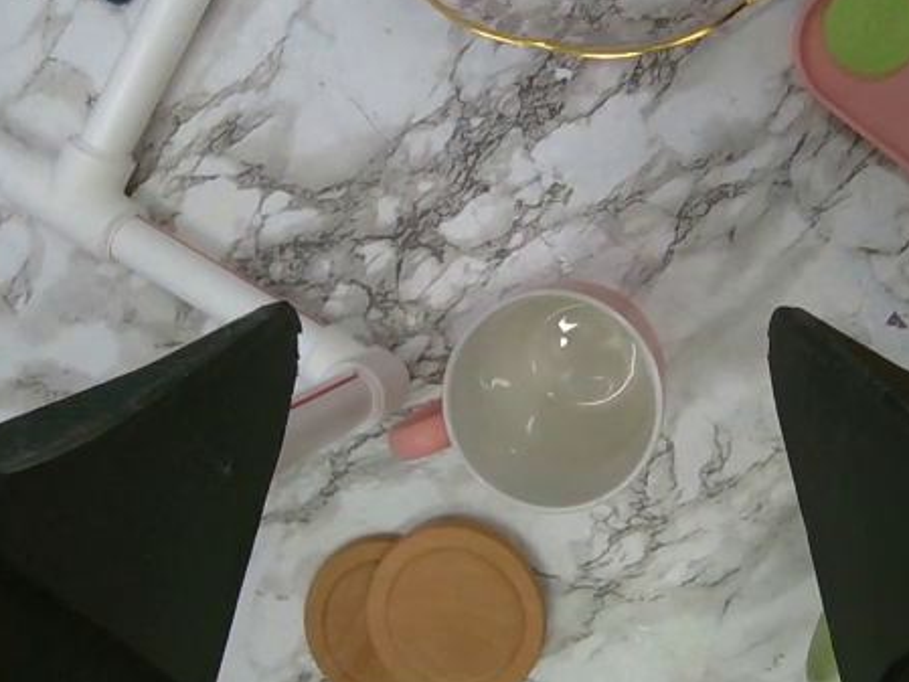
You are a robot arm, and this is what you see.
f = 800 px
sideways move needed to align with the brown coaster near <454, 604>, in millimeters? 49mm to the left
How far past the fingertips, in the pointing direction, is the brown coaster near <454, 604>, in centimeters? 2.5cm
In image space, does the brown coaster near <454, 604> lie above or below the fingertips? below
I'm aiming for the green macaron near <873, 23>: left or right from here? right
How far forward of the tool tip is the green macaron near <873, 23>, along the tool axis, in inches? 8.6in
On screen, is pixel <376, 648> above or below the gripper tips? below
